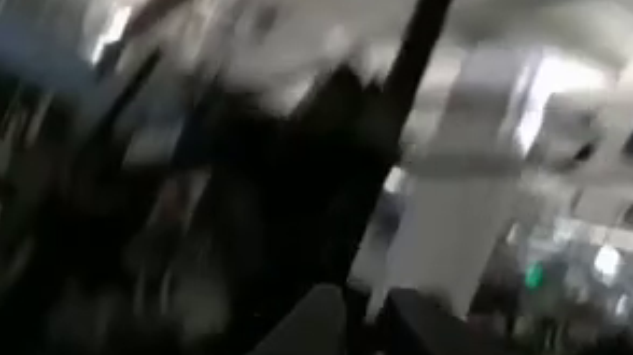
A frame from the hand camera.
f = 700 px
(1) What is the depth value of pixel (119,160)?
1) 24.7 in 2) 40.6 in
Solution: 1
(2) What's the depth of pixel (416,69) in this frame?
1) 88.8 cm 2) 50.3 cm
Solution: 1
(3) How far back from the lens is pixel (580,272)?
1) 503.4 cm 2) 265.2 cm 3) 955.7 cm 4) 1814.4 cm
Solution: 1
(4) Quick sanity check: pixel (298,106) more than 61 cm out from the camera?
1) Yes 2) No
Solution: 2
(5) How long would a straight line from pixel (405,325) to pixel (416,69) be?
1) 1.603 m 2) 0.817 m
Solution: 2
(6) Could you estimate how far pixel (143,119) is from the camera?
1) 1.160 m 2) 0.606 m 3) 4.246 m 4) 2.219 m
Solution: 2
